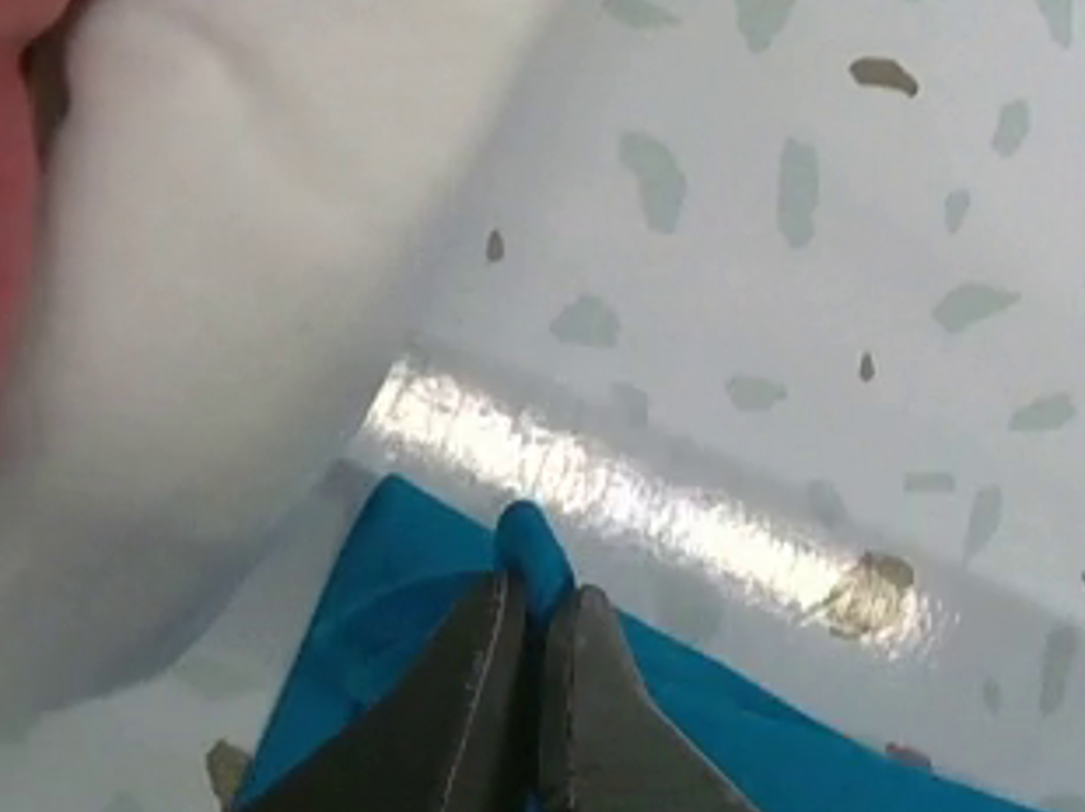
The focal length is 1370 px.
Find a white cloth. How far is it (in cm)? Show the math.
Position in the image: (292, 92)
Edges: (88, 12), (433, 226)
Apparent size = √((433 − 88)² + (226 − 12)²) = 406 px
True size ≈ 3.9 cm
Distance = focal length × true size / apparent size = 1370 × 3.9 / 406 = 13.2 cm
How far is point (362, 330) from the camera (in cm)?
14.2
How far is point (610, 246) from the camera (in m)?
0.236
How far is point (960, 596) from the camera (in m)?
0.257
